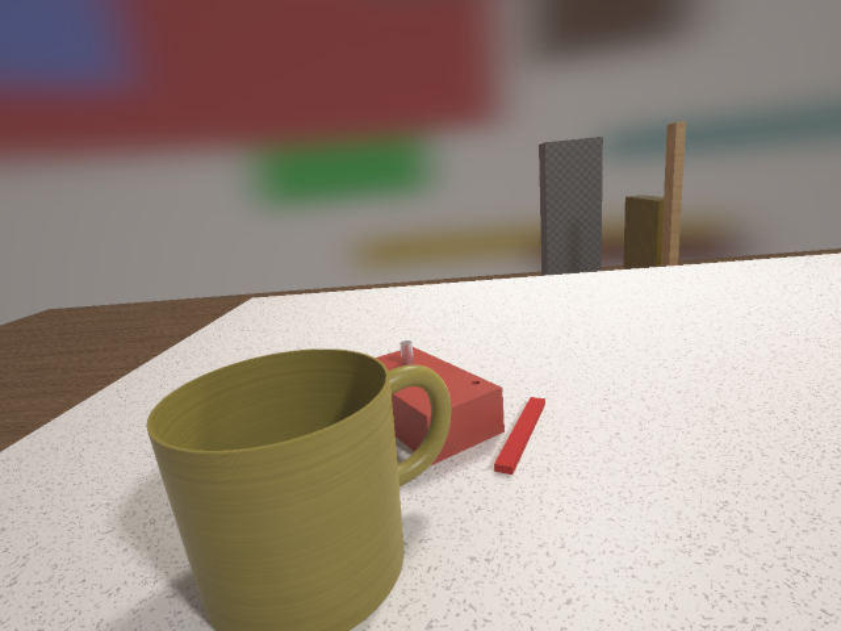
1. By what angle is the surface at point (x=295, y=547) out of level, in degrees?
88
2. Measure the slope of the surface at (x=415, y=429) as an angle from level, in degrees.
90
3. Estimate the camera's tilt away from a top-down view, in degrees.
74
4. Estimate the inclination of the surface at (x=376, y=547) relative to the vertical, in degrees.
2
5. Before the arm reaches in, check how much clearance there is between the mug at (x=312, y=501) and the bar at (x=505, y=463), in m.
0.03
